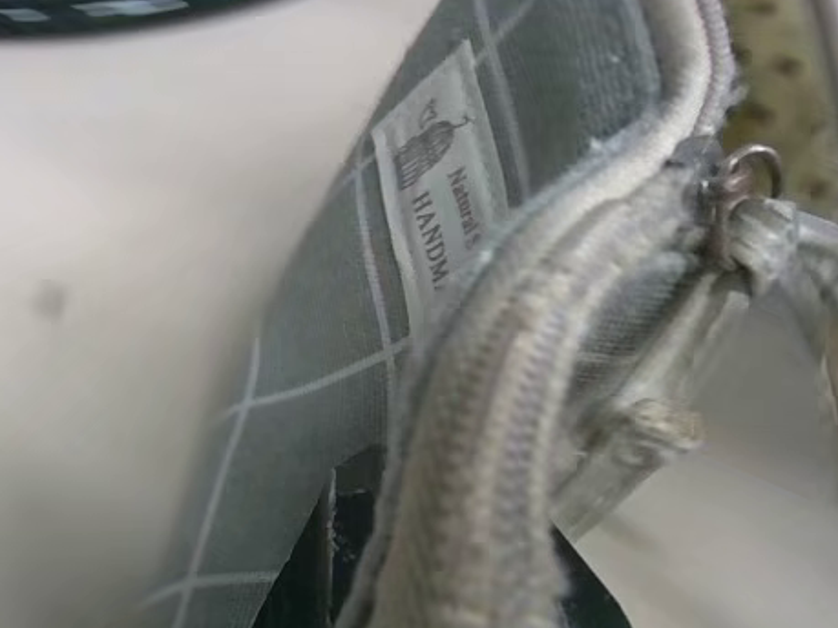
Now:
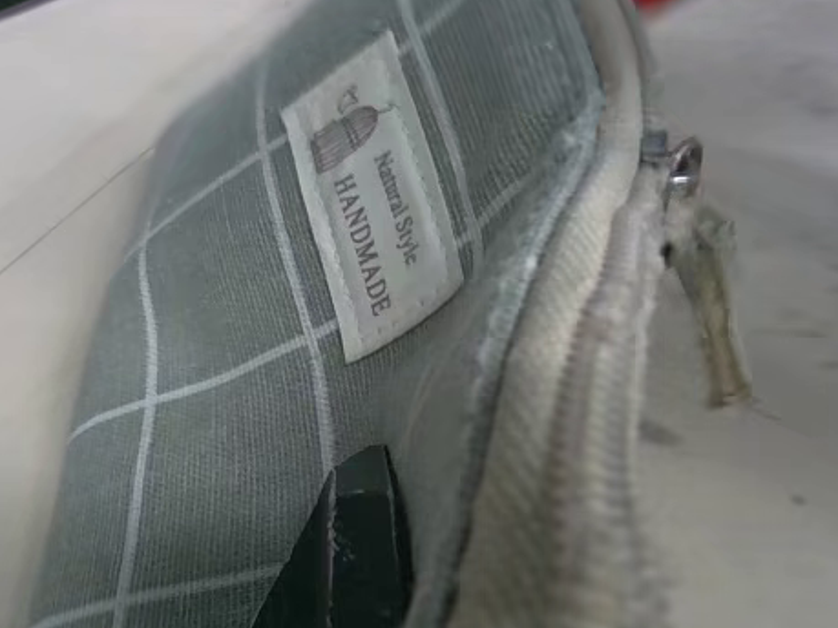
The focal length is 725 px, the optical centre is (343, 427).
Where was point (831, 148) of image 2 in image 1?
out of view
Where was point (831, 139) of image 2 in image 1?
out of view
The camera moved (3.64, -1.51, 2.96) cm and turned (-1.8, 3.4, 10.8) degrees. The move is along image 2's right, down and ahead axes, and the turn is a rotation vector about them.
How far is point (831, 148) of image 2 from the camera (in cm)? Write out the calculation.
Match in image 1: out of view, so can't triangulate
Estimated depth ≈ 20.8 cm
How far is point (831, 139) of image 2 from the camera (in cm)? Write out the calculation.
Match in image 1: out of view, so can't triangulate
Estimated depth ≈ 21.1 cm
